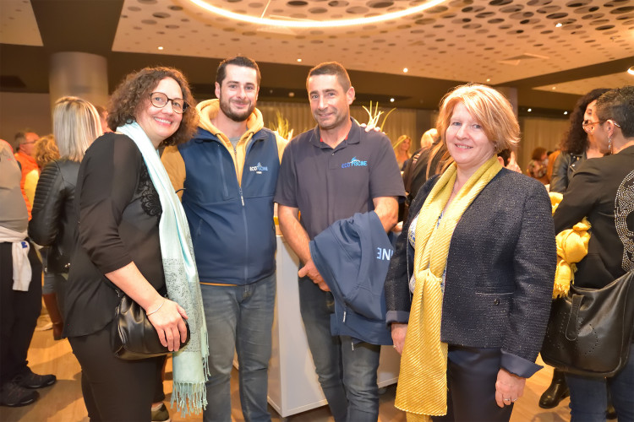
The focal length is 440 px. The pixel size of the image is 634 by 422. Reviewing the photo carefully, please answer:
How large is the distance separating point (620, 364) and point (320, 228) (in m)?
1.26

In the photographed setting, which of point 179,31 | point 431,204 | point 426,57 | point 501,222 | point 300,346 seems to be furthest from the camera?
point 426,57

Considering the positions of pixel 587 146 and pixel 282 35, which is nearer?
pixel 587 146

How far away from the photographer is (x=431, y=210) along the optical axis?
1564mm

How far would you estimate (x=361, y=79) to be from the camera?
10141 mm

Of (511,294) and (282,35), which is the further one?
(282,35)

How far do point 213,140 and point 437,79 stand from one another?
9.61 m

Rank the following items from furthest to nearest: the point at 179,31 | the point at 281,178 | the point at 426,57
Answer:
the point at 426,57, the point at 179,31, the point at 281,178

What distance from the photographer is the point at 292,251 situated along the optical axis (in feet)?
7.84

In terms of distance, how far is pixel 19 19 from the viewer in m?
5.75

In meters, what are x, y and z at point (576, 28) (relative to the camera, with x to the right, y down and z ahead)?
(4.06, -2.87, 6.91)

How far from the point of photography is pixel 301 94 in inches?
466

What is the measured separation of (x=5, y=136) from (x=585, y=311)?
534 inches

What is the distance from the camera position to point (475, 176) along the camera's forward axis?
4.79 feet

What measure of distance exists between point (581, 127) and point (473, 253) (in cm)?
213

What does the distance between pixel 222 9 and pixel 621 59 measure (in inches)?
320

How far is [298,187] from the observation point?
2.05 m

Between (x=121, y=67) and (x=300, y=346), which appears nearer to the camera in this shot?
(x=300, y=346)

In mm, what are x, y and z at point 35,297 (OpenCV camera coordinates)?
(-1874, 576, 2930)

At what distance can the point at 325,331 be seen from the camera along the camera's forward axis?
2098 millimetres

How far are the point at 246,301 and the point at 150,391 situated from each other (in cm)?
62

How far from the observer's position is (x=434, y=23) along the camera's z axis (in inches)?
252

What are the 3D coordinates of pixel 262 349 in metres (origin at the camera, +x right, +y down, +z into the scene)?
(-0.25, 0.65, 2.05)
